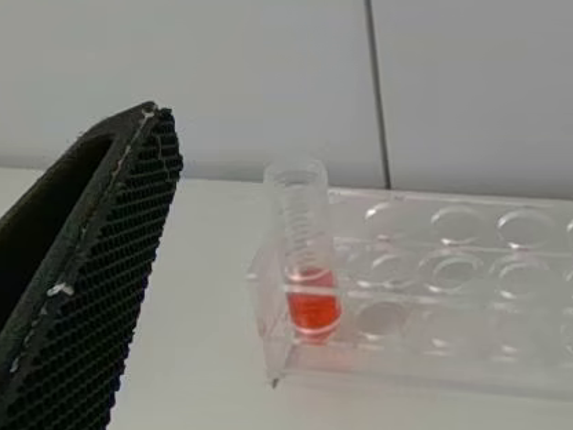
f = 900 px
Which object lies further away from the lens, the surface at <241, 313> or the surface at <94, 51>?
A: the surface at <94, 51> B: the surface at <241, 313>
Answer:
A
As seen in the photo, which lies farther from the camera: the surface at <343, 214> or the surface at <517, 320>?
A: the surface at <343, 214> B: the surface at <517, 320>
Answer:
A
Give me the depth of the surface at <438, 105>.
A: 276 mm B: 586 mm C: 402 mm
Answer:
B
What's the depth of the surface at <303, 363> in this frame?
A: 333 mm B: 1166 mm C: 768 mm D: 506 mm
Answer:
D
Distance of the surface at <307, 229> from the lens?
A: 1017 mm B: 226 mm C: 479 mm D: 2159 mm
Answer:
C
I'm wondering how far the surface at <307, 229> is from the surface at <517, 320>.
A: 125 mm B: 59 mm
Answer:
A
The surface at <303, 363> and the surface at <94, 51>: distance?
A: 456 mm B: 760 mm C: 273 mm D: 1269 mm
Answer:
C
